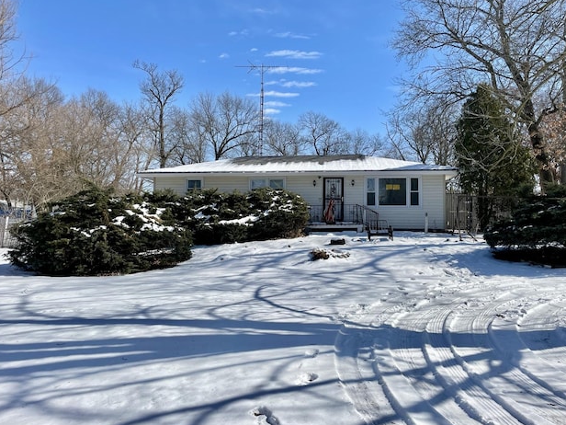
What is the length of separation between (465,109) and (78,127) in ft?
79.7

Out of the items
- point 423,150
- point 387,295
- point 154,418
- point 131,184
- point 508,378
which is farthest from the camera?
point 423,150

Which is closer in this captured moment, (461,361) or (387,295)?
(461,361)

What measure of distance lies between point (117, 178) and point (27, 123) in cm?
1164

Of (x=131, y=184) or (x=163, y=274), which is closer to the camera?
(x=163, y=274)

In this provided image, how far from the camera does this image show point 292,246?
39.3ft

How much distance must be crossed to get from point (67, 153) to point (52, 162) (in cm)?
362

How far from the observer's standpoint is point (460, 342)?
403 cm

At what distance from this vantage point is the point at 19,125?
58.9 ft

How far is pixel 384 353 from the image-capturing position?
12.3 ft

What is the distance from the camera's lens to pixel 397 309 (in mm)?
5463

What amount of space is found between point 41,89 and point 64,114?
3.08 metres

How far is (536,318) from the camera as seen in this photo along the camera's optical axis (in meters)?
4.88

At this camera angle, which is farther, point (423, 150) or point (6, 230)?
point (423, 150)

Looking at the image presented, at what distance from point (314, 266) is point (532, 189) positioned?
281 inches

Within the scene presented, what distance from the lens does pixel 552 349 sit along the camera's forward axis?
3812mm

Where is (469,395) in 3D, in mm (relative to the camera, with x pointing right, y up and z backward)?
(1398, -1370, -2854)

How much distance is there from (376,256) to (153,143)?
32102 millimetres

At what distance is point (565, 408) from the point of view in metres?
2.66

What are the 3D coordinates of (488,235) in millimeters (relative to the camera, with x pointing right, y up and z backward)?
(5689, -623, -10488)

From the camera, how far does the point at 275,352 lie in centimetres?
379

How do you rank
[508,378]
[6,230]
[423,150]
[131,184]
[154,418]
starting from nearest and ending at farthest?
[154,418], [508,378], [6,230], [131,184], [423,150]

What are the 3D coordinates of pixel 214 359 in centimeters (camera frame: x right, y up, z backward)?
(-66, -141, -365)
